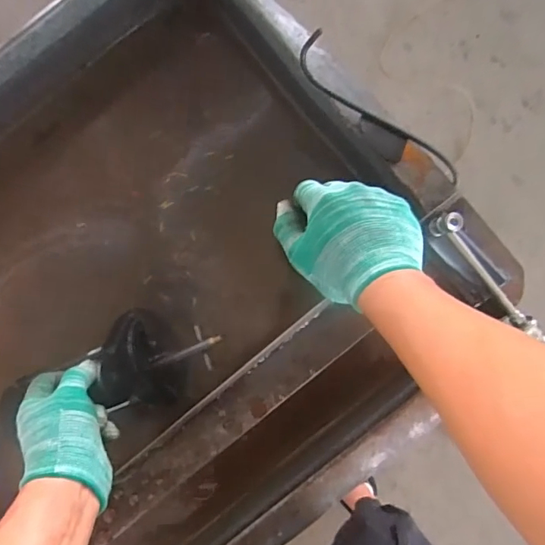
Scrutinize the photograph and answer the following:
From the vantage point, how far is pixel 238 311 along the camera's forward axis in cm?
62.7

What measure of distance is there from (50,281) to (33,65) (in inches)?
11.00

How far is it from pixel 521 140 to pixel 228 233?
38.56 inches

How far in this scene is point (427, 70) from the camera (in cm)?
123.2

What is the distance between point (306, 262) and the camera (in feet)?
1.289

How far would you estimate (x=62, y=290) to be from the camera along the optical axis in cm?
64.2

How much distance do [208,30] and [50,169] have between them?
29.2cm

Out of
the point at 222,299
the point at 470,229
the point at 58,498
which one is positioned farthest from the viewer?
the point at 222,299

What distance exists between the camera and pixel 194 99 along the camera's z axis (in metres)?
0.640

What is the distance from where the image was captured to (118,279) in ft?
2.114

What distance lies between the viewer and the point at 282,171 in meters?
0.646

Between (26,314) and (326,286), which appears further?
(26,314)

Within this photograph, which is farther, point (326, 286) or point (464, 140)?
point (464, 140)

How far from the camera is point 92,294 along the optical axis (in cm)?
64.2

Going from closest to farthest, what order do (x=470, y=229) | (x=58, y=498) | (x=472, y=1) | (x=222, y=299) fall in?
(x=58, y=498)
(x=470, y=229)
(x=222, y=299)
(x=472, y=1)

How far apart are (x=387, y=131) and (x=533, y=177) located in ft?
3.195

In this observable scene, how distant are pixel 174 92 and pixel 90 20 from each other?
0.460ft

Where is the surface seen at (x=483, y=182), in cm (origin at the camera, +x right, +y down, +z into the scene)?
(59.2, -25.2, 128.3)

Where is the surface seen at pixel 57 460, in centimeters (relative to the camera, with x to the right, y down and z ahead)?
(-16.9, 14.7, 35.9)

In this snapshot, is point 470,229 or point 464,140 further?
point 464,140

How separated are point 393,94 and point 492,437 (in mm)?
1190

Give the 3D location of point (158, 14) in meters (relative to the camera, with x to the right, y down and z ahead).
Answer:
(-0.152, -0.344, 0.610)

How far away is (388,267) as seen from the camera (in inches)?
14.08
